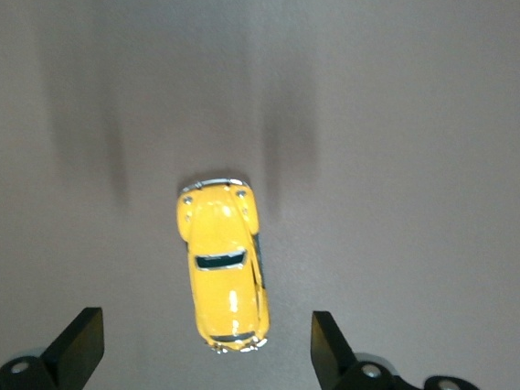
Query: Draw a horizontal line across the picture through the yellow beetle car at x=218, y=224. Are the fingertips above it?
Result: Nope.
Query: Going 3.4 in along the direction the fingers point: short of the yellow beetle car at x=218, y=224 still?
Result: Nope.
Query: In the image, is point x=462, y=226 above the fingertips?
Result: Yep.
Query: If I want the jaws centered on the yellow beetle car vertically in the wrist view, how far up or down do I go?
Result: Up 1.7 in.
